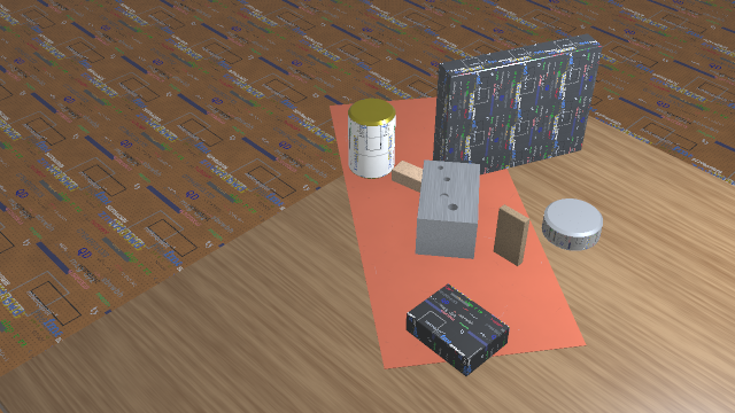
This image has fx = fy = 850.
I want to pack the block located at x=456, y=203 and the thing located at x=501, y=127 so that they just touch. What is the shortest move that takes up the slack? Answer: 29 millimetres
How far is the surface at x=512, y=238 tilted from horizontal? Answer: 90 deg
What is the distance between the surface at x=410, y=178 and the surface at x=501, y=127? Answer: 161 millimetres
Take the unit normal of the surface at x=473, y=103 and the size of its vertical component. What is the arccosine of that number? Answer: 90 deg
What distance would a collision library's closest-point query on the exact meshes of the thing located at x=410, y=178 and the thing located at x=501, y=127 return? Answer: 17 millimetres
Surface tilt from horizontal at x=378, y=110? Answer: 0 deg
